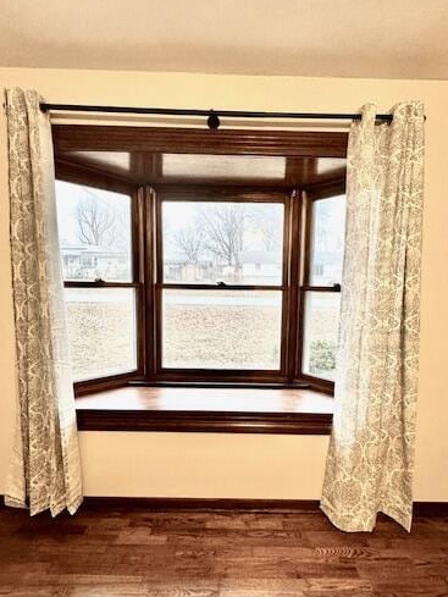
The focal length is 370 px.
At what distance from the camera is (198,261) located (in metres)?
2.69

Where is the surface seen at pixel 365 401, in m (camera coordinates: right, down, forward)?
(0.75, 0.55, 1.89)

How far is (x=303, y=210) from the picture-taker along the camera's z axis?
261cm

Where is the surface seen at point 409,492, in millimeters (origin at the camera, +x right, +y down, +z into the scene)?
(1022, 1069, 1916)

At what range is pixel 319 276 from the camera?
2.55m

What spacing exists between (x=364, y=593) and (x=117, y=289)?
221 centimetres

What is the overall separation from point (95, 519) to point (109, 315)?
126cm

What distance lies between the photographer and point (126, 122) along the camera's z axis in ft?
6.88

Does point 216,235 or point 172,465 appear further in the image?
point 216,235

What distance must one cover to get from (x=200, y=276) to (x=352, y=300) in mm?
1167

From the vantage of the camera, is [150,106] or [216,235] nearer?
[150,106]

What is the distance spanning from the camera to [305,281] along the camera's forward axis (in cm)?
261

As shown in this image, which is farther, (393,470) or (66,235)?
(66,235)

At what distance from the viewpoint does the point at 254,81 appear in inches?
81.6

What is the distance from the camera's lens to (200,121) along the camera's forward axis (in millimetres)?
2079

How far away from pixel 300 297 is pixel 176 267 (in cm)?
92

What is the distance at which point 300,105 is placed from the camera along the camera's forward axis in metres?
2.06

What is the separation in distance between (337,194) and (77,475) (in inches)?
92.4

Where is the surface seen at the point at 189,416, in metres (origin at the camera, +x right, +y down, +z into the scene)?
(-0.20, 0.71, 2.16)

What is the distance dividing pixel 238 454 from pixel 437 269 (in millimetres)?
1581

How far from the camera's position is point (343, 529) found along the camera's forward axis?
6.33 ft
